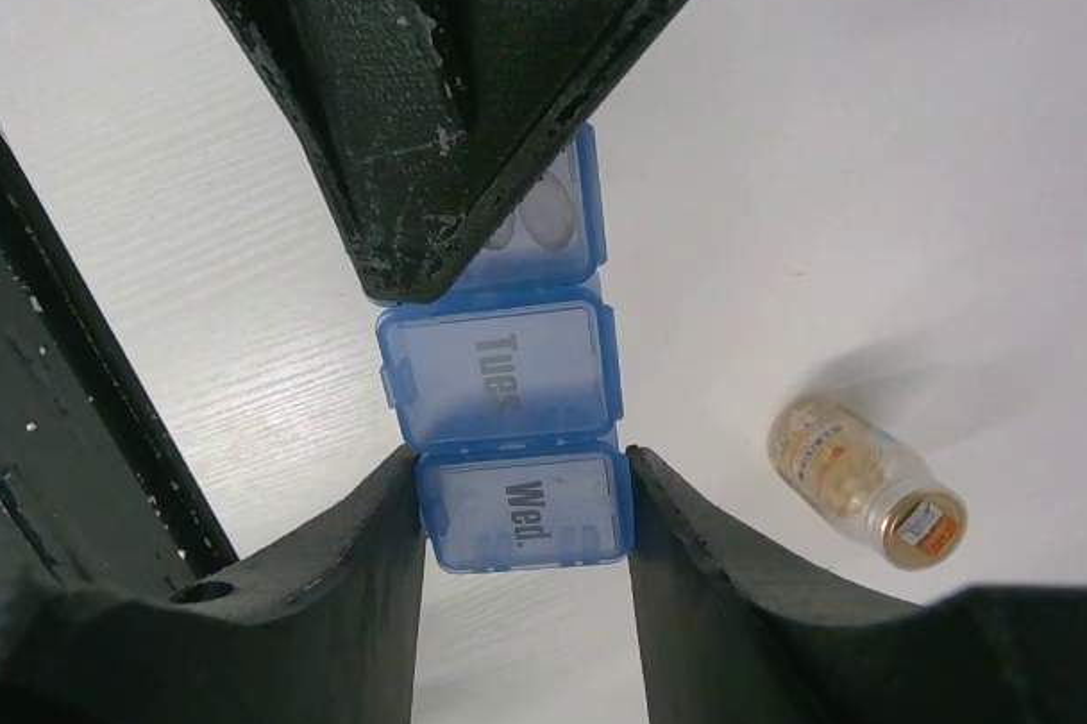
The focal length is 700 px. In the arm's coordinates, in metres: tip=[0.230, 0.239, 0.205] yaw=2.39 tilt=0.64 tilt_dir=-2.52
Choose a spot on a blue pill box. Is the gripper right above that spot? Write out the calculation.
Blue pill box: at (487, 372)
Spot straight below the gripper: (528, 457)
Error right in the image: about -0.010 m
Error up in the image: about 0.025 m
Image right, in the arm's axes = (cos(yaw), sin(yaw)) = (cos(2.39), sin(2.39)) = (-0.731, 0.683)
Image up, in the arm's axes = (-sin(yaw), cos(yaw)) = (-0.683, -0.731)
Move = error right * image right + error up * image up = -0.010 * (-0.731, 0.683) + 0.025 * (-0.683, -0.731) = (-0.010, -0.025) m
Goal = tip + move = (0.230, 0.239) + (-0.010, -0.025) = (0.220, 0.214) m
Distance to move = sqrt((-0.010)^2 + (-0.025)^2) = 0.027 m
Lined up (within 0.02 m)? 0.027 >= 0.02, so no
